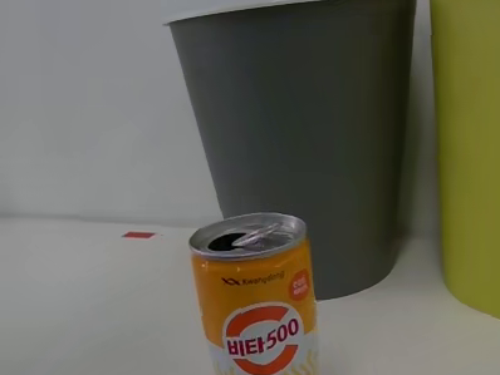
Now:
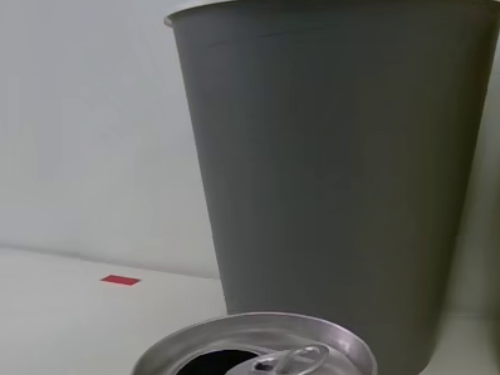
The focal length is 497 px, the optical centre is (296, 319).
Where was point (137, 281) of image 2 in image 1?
[153, 234]
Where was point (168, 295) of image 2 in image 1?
[180, 243]
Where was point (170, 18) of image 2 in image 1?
[168, 24]
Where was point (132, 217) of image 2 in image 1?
[142, 181]
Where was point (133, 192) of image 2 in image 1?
[141, 159]
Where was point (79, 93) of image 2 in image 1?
[87, 77]
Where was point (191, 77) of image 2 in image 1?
[188, 67]
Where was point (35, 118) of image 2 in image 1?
[51, 102]
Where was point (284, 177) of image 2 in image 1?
[263, 137]
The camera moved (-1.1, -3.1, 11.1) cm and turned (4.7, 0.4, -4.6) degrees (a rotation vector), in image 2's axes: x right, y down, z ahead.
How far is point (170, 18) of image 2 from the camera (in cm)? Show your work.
Match in image 1: (168, 24)
Lens distortion: too large to triangulate
Depth ≈ 26.6 cm
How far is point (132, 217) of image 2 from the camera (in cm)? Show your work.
Match in image 1: (142, 181)
Lens distortion: small
Corrected for the turn = (142, 181) rotated by (-4.7, -0.4, 4.6) degrees = (151, 212)
Shift in x = 151 − 132 = 19 px
Pixels from centre = 151 − 296 = -145 px
Depth = (focal length × move right − pixels from centre × move ahead) / shift = (497 × (-1.1) − (-145) × 11.1) / 19 = (-546.7 − (-1609.5)) / 19 = 1062.8 / 19 = 55.9 cm
